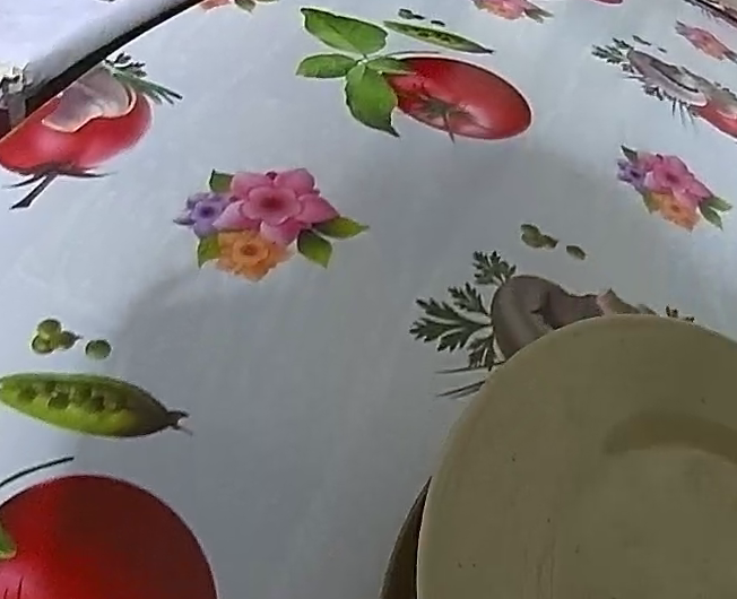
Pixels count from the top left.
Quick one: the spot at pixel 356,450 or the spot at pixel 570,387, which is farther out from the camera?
the spot at pixel 356,450
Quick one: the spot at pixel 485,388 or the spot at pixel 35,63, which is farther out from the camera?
the spot at pixel 35,63
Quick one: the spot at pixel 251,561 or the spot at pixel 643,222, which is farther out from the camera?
the spot at pixel 643,222
